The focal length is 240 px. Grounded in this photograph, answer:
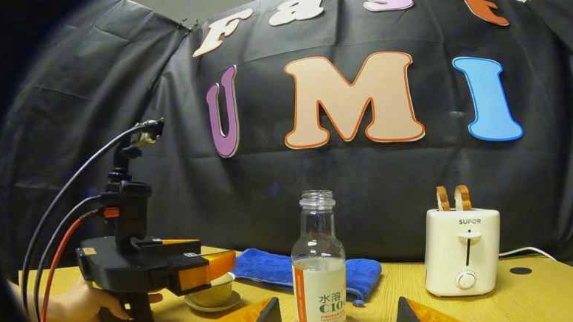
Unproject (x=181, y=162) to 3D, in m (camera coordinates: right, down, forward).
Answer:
(-0.406, -0.010, 0.845)

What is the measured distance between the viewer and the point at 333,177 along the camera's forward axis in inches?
25.35

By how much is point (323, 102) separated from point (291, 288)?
0.57 meters

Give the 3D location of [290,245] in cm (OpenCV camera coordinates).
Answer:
(0.3, 28.4, 66.9)

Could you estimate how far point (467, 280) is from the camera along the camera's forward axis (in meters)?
0.25

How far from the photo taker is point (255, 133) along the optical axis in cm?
76.3

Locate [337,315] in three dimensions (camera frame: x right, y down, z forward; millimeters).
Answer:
(51, 211, 222)

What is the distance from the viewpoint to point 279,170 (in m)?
0.72

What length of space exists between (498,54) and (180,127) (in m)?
1.22

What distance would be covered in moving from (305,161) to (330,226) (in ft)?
1.46

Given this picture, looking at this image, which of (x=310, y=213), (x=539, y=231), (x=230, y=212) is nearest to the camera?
(x=310, y=213)

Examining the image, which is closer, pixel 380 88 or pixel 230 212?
pixel 380 88

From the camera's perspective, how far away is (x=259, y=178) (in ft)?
2.42

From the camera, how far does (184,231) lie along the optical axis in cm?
75.8

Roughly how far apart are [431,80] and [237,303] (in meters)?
0.80

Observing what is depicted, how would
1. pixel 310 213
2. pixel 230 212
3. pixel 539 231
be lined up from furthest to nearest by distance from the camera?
pixel 230 212, pixel 539 231, pixel 310 213

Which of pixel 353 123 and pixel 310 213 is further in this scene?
pixel 353 123

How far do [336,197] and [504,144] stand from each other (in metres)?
0.52

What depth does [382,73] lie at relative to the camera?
634mm

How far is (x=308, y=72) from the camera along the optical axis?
0.74 metres

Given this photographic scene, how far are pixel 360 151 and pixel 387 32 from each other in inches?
20.43

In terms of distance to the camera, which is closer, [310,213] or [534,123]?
[310,213]

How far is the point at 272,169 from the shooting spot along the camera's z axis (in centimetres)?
73.0
